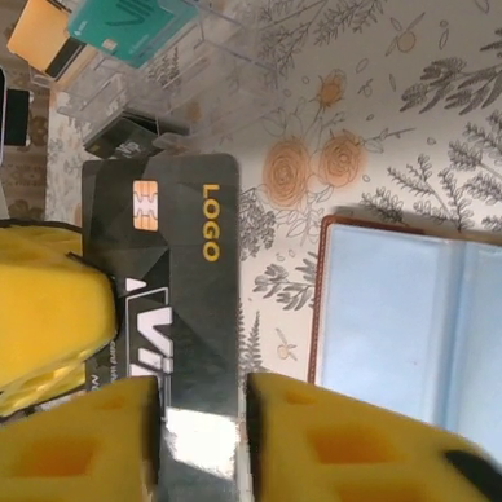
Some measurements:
Hand frame: the orange card @ x=39, y=34's up/down offset from the tool axis in meters?
=> 0.027 up
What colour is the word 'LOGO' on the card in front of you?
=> Yellow
What's the range from the camera to the teal card @ x=136, y=10 in meters? Leave out the unit.
=> 0.303
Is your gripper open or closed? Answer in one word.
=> Open
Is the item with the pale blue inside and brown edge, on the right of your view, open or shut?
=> It is lying open.
how much left or right till im lined up with the teal card @ x=136, y=10
Answer in meters.
=> 0.036 left
